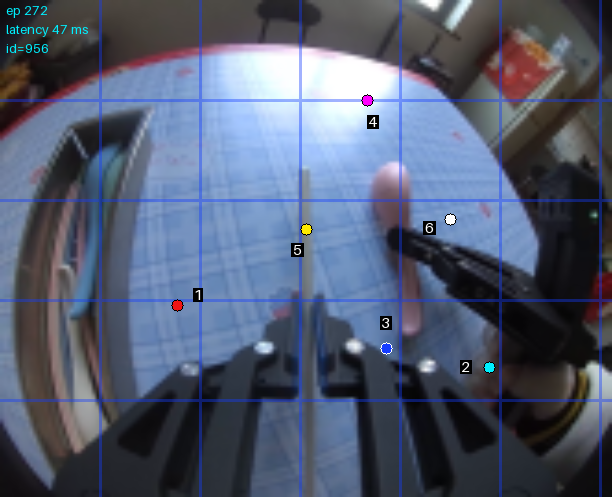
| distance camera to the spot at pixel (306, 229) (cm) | 13.6 |
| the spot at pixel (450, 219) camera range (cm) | 22.1 |
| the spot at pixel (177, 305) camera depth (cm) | 12.6 |
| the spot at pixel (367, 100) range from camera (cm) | 27.3 |
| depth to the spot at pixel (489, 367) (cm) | 11.6 |
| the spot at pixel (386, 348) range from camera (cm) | 14.9 |
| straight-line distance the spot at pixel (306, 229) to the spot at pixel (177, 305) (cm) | 9.2 |
